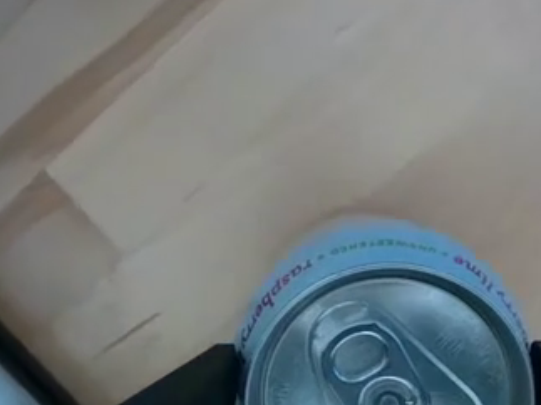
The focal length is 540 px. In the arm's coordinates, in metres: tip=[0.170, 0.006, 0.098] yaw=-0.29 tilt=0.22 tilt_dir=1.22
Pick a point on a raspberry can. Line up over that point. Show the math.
Raspberry can: pixel (381, 390)
Spot straight below the gripper: (370, 366)
Gap right in the picture ≈ 0.001 m
Gap up in the picture ≈ -0.003 m
Picture right, in the arm's axes = (cos(yaw), sin(yaw)) = (cos(-0.29), sin(-0.29)) = (0.958, -0.286)
Picture up, in the arm's axes = (-sin(yaw), cos(yaw)) = (0.286, 0.958)
Move = gap right * picture right + gap up * picture up = 0.001 * (0.958, -0.286) + (-0.003) * (0.286, 0.958) = (0.000, -0.003) m
Goal = tip + move = (0.170, 0.006) + (0.000, -0.003) = (0.170, 0.003) m
Distance to move = sqrt(0.000^2 + (-0.003)^2) = 0.003 m
Lined up to begin with (within 0.02 m)? 0.003 < 0.02, so yes
